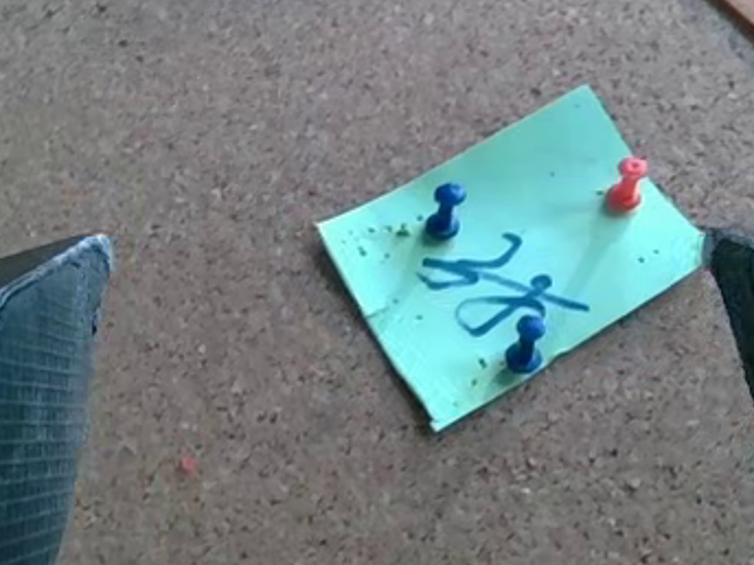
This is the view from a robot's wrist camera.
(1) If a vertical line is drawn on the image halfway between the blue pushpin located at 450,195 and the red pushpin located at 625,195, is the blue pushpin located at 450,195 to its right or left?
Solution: left
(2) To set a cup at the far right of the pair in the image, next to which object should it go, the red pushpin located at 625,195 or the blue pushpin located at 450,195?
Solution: the red pushpin
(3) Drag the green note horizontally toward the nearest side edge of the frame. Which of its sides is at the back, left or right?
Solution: left
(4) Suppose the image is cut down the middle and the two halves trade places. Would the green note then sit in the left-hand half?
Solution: yes
